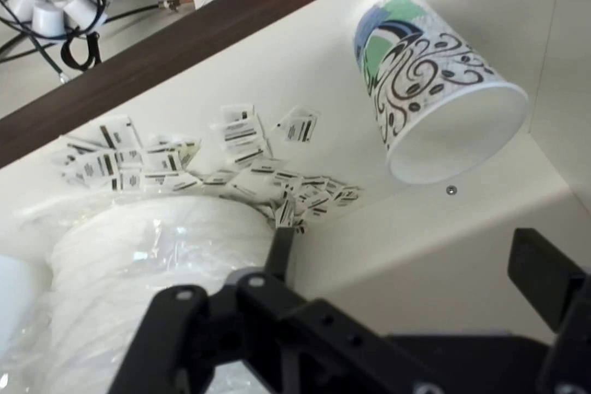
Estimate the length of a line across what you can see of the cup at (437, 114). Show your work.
Physical size ≈ 12.2 cm
Opposite edges: (354, 40), (487, 158)
Apparent size = √((487 − 354)² + (158 − 40)²) = 178 px
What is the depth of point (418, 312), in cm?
47.0
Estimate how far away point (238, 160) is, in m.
0.370
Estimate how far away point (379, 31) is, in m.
0.260
